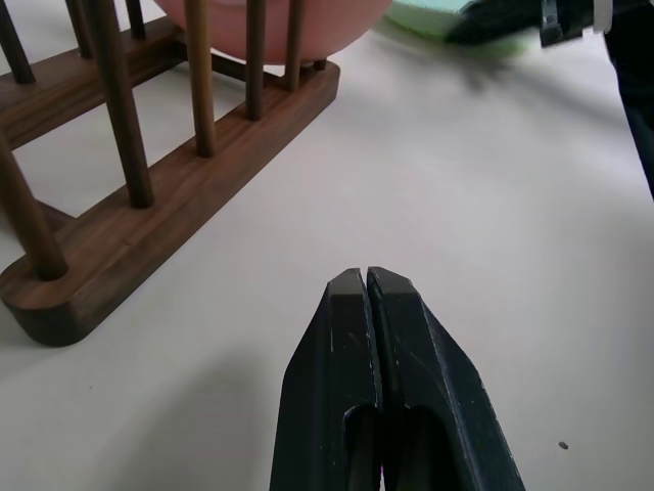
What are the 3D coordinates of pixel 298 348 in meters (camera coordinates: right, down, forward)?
(-0.005, 0.018, 0.070)

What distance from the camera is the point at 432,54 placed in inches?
12.96

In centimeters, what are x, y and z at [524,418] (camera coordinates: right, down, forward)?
(6.3, 5.5, 12.8)

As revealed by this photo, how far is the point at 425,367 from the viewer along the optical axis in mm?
63

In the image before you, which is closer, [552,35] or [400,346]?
[400,346]

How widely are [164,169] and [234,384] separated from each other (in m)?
0.089

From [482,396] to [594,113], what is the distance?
331 millimetres

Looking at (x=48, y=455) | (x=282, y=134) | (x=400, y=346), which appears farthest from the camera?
(x=282, y=134)

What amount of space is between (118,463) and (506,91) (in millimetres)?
328

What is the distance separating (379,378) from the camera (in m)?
0.064

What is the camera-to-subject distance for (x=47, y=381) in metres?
0.115

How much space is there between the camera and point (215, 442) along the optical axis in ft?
0.360

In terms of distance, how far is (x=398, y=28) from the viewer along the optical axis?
0.357m

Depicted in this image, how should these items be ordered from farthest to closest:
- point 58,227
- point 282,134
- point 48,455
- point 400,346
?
1. point 282,134
2. point 58,227
3. point 48,455
4. point 400,346

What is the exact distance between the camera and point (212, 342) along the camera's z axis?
13.1cm

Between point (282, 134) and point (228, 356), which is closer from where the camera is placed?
point (228, 356)

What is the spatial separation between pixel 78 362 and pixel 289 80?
6.46 inches

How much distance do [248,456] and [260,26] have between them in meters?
0.158

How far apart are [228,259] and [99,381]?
0.197ft

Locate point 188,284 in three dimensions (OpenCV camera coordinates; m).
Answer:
(-0.050, 0.014, 0.146)

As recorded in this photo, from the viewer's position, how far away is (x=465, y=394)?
0.061 meters

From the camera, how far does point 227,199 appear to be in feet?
0.583

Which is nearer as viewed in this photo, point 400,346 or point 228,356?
point 400,346
